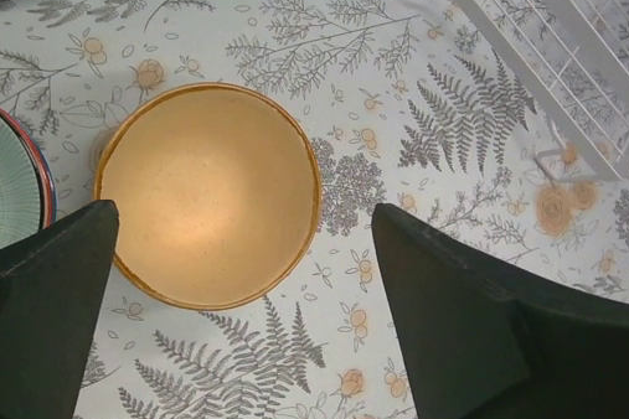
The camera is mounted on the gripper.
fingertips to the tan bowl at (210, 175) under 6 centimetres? No.
